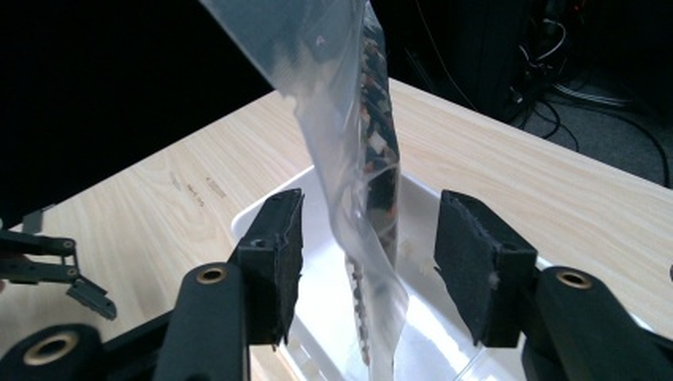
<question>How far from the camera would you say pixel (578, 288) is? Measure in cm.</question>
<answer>Around 6.3 cm.</answer>
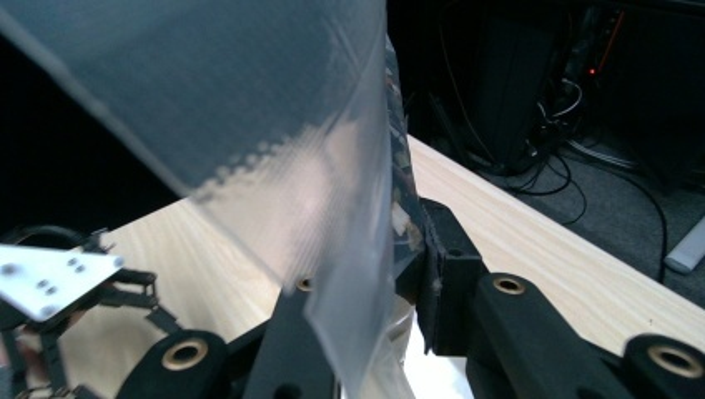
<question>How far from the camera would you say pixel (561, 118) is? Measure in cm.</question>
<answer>Around 148.7 cm.</answer>
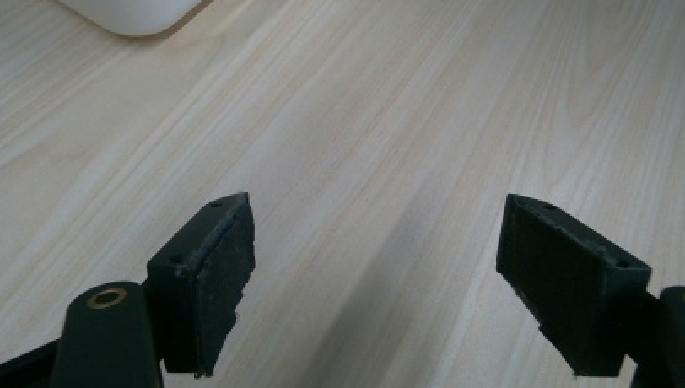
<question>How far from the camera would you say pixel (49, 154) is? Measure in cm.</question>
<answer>Around 14.6 cm.</answer>
